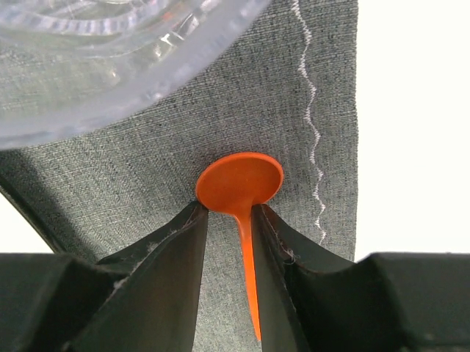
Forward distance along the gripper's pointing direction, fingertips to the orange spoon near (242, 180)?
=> Something like 0.5 centimetres.
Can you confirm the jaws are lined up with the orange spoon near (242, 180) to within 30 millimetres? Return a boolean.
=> True
